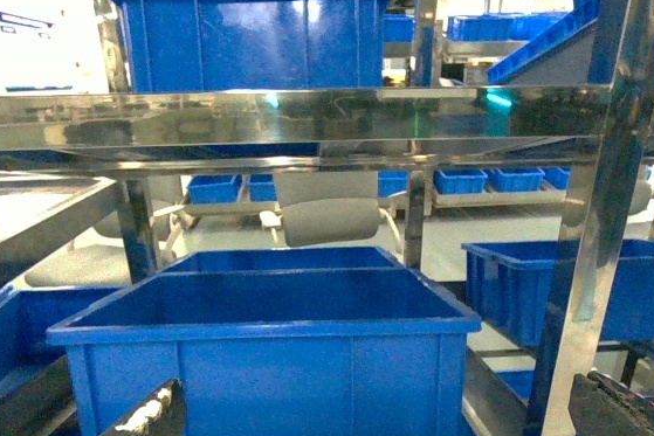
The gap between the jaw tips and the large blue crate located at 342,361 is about 42.2 cm.
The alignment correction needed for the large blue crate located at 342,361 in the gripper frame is 0.8 cm left and 26.5 cm down.
